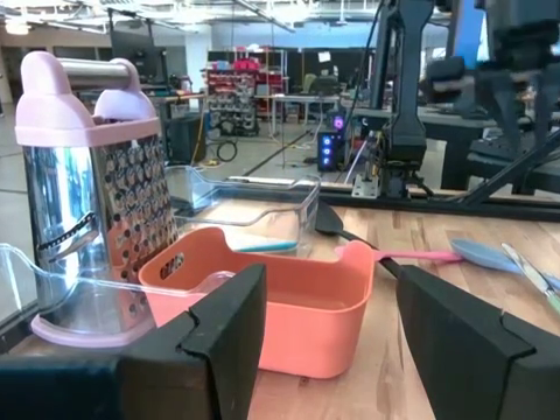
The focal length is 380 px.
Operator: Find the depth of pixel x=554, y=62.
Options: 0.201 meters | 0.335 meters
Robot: 0.335 meters
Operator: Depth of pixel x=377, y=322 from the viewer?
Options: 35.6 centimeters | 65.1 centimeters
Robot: 35.6 centimeters
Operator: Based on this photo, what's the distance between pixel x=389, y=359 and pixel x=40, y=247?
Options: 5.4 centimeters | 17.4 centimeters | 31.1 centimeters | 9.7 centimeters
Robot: 31.1 centimeters
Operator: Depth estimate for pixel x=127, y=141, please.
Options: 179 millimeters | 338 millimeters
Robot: 338 millimeters
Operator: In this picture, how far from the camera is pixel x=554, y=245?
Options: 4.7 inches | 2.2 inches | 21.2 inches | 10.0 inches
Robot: 21.2 inches
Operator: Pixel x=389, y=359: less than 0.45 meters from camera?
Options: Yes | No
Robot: Yes
